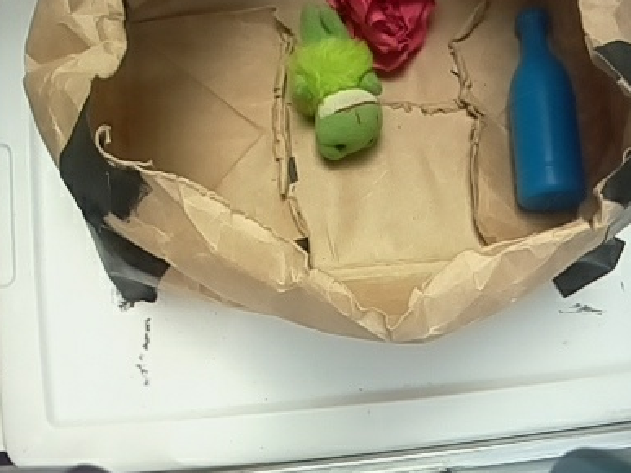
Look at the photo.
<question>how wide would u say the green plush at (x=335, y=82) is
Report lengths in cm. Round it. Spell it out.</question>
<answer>four centimetres</answer>
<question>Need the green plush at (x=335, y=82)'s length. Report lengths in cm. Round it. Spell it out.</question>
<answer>eight centimetres</answer>
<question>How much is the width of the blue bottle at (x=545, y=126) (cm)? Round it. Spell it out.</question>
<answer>three centimetres</answer>
